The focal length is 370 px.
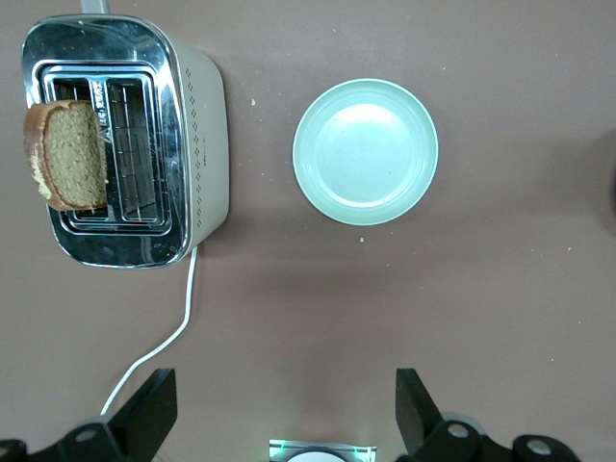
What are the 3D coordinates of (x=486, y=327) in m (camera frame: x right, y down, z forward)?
(0.283, 0.149, 0.598)

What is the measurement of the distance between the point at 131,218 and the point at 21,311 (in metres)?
0.415

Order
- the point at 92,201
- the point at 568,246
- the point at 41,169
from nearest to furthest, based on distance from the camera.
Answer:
the point at 41,169 → the point at 92,201 → the point at 568,246

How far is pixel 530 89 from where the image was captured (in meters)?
0.500

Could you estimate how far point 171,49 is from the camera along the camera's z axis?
1.134 ft

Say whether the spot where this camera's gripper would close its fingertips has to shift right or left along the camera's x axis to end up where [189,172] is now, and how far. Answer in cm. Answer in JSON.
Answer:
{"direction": "left", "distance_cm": 11.4}

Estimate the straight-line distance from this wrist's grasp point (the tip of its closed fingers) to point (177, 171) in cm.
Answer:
27.1

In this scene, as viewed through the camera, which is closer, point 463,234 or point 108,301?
point 463,234

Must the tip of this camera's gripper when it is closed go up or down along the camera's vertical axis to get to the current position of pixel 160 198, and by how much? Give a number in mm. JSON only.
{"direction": "up", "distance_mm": 99}

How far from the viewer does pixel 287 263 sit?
582 millimetres

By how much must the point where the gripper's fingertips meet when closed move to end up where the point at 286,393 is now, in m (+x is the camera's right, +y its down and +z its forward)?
(-0.033, 0.213, 0.483)

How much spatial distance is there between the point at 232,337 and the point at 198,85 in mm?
399

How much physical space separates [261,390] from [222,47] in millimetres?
546

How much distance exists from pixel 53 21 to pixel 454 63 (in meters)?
0.457

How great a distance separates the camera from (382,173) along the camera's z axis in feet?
1.746

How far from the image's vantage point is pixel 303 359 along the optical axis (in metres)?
0.627

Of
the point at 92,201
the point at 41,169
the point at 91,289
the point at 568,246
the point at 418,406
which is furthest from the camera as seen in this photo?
the point at 91,289

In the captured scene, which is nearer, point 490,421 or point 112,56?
point 112,56

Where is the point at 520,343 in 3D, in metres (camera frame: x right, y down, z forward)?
(0.340, 0.176, 0.602)

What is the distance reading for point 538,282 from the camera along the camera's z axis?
573 mm

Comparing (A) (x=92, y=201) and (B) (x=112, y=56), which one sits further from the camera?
(A) (x=92, y=201)

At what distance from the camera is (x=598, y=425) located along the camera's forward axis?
2.091 feet

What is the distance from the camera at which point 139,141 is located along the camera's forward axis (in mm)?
399

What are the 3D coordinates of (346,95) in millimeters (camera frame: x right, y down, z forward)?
(48, -187, 498)

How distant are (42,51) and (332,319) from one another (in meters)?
0.492

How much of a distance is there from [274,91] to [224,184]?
0.146 metres

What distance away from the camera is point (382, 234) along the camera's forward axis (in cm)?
56.3
